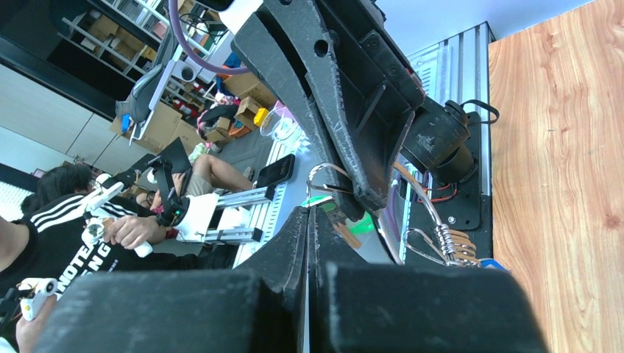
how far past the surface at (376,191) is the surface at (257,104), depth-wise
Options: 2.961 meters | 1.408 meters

2.961 meters

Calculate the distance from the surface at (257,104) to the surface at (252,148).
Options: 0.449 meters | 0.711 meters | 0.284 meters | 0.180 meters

0.449 meters

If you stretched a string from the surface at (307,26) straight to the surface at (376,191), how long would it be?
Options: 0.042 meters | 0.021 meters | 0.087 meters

0.087 meters

